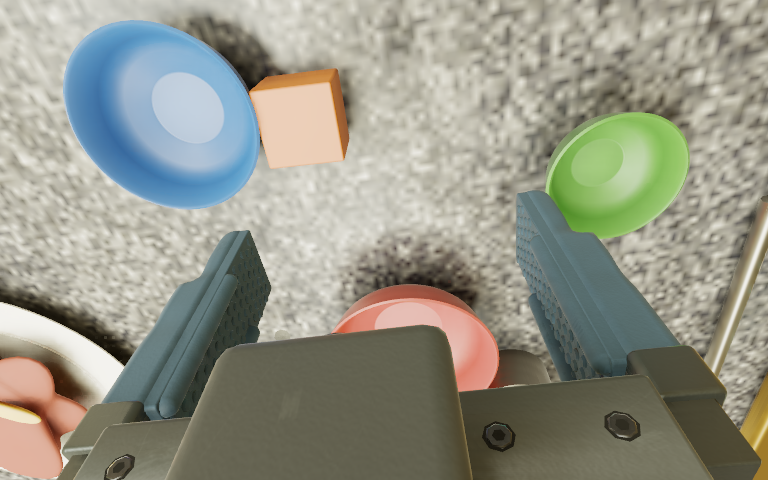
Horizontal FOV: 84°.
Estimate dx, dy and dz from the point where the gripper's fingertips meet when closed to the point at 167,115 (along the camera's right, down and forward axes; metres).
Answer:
(-0.181, -0.105, 0.198)

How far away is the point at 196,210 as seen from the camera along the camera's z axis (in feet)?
1.355

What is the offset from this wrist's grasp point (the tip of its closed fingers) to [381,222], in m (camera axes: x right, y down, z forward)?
(-0.003, -0.018, 0.259)

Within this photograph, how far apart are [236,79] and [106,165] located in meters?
0.134

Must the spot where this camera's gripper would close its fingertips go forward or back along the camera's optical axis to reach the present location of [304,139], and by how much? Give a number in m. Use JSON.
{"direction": "forward", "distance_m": 0.163}

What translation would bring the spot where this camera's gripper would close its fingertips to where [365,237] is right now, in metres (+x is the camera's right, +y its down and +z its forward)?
(-0.019, -0.004, 0.269)

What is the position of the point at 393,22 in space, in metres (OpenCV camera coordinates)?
(0.007, -0.165, 0.323)

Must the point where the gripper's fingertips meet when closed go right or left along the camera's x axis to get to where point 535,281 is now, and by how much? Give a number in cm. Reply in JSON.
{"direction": "right", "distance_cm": 4.7}

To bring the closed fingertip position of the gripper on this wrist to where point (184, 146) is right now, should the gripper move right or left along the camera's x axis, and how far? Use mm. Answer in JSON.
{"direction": "left", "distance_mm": 173}

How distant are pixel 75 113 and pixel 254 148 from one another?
0.431ft

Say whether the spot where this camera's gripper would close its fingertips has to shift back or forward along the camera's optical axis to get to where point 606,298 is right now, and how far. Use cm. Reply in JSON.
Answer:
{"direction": "back", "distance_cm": 6.2}

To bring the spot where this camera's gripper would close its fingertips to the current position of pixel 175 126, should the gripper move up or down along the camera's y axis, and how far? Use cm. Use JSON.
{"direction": "up", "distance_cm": 9.7}

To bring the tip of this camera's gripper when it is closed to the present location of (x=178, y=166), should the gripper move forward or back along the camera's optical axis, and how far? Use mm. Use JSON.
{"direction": "forward", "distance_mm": 212}

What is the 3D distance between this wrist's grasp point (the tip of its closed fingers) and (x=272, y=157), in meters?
0.203

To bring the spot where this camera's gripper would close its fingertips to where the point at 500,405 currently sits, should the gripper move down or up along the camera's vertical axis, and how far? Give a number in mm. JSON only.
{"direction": "down", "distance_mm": 25}

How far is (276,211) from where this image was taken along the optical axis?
41.2 centimetres

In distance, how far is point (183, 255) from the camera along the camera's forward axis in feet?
1.450

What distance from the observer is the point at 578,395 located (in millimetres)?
67

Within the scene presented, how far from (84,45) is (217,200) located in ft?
0.436

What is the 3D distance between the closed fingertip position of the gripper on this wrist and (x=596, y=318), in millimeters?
81
